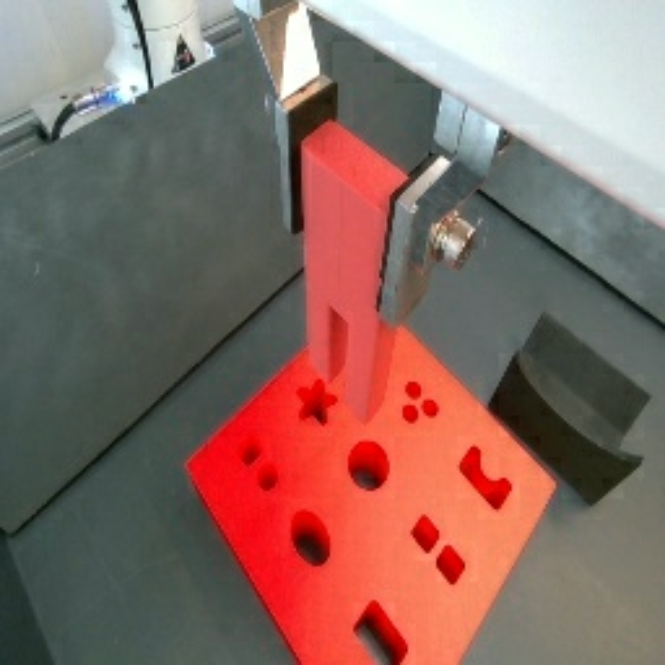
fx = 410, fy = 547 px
Q: What depth does the camera see the large red block at (416, 500) at?
A: 33.9 cm
Q: Say which is nearer to the lens: the surface at (188, 481) or the surface at (616, 164).
A: The surface at (616, 164)
Q: What depth would a depth sensor at the camera report for the surface at (242, 100)?
A: 45.4 cm
Q: Give the depth of the surface at (66, 22) relative to the camera.
A: 59.4 cm
Q: Figure out whether the surface at (429, 393) or the surface at (590, 320) is nearer the camera.
A: The surface at (429, 393)
Q: How far into the scene is the surface at (50, 427), counting from the camera?
A: 35.8 cm
